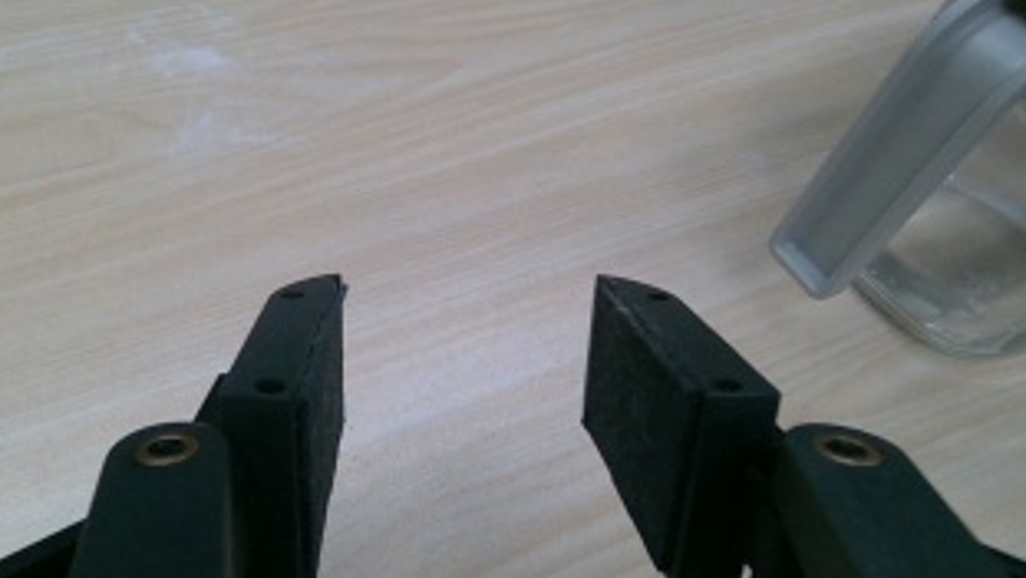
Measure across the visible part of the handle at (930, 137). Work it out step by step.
True size ≈ 2.2 cm
Edge pixels: (884, 87), (956, 164)
Size in the image = √((956 - 884)² + (164 - 87)²) = 105 px
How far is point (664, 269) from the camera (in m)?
0.211
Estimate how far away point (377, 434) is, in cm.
17.3
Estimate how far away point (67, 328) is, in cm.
18.5
